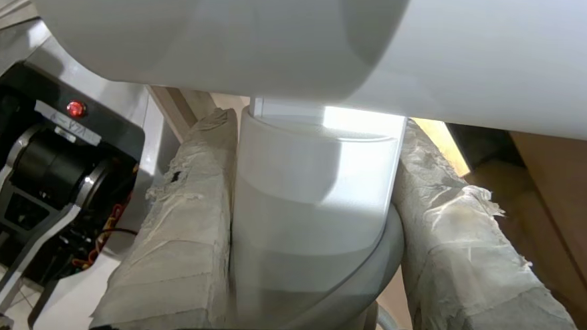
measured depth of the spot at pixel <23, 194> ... 77.5cm
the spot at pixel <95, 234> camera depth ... 80.7cm
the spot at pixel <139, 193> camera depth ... 75.8cm
